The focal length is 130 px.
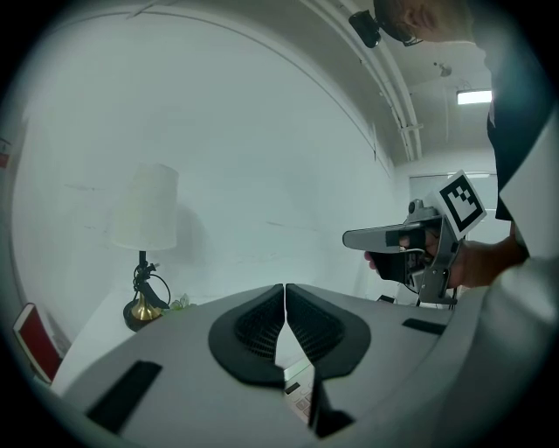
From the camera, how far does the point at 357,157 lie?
39.56 inches

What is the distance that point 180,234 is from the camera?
358mm

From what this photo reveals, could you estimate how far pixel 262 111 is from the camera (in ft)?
1.62

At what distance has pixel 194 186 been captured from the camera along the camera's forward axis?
376 mm

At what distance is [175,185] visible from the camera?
0.24m

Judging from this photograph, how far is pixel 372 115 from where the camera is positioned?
55.89 inches

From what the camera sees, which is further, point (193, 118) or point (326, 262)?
point (326, 262)

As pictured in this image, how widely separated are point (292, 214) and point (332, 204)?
32.8cm

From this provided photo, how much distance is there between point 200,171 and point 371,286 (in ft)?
6.71

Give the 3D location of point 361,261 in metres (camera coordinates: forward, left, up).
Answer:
(1.103, -0.757, -0.373)

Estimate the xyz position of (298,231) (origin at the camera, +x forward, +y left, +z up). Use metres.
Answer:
(0.634, -0.085, -0.048)

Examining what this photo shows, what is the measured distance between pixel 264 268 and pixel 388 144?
2.97 m

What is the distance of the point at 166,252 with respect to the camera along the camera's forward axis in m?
0.33

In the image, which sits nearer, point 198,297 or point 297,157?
point 198,297

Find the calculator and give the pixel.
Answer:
[298, 395]

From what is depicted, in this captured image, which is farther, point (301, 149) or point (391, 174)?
point (391, 174)

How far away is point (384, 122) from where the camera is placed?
5.386ft

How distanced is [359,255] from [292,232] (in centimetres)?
83.1
